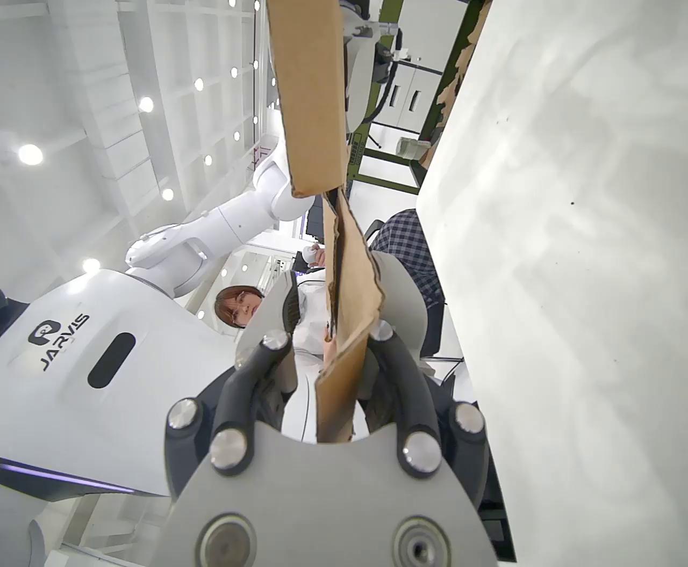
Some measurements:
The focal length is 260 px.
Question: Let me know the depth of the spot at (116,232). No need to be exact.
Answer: It's about 379 centimetres away.

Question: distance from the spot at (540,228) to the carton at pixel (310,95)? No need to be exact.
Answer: Just about 28 centimetres.

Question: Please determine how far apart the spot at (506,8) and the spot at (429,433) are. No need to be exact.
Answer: Roughly 56 centimetres.

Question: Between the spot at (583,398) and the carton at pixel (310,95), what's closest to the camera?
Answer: The carton at pixel (310,95), by the look of it.

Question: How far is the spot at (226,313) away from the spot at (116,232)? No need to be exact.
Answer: Somewhere around 408 centimetres.

